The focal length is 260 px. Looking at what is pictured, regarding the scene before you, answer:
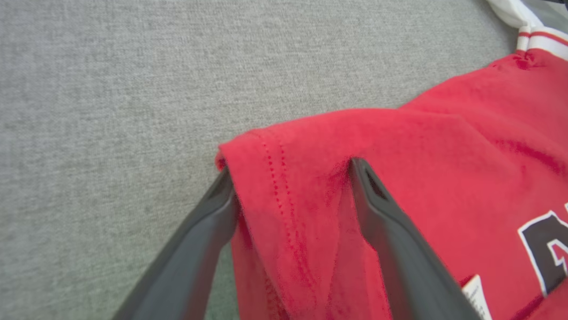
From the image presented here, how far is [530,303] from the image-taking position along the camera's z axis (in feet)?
0.429

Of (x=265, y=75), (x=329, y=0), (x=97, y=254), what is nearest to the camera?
(x=97, y=254)

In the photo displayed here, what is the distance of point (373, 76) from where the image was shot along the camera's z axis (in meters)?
0.146

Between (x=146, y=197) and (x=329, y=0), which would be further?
(x=329, y=0)

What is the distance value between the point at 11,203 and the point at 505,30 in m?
0.328

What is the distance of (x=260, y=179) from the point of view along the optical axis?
9.7 centimetres

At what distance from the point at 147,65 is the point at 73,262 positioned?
0.081m

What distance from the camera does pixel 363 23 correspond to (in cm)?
15.8

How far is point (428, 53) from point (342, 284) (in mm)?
152

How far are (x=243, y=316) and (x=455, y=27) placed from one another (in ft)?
0.754

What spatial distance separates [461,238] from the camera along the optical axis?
0.128 metres

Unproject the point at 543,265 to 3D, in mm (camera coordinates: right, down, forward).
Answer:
(147, 60, 139)

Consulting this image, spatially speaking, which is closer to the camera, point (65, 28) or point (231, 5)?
point (65, 28)

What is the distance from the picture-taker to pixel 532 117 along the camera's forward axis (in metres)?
0.170

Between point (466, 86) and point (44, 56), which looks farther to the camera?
point (466, 86)

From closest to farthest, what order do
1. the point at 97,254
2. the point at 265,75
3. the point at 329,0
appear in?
1. the point at 97,254
2. the point at 265,75
3. the point at 329,0

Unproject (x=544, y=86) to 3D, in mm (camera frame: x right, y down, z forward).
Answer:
(199, -56, 185)

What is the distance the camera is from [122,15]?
0.117 metres

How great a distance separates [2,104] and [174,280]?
9.8 centimetres

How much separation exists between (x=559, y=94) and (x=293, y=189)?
23.8cm

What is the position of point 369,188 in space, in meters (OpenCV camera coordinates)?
(0.029, 0.009, 0.088)

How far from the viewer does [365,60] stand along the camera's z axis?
14.8 cm

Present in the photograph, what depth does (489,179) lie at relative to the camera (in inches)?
5.62
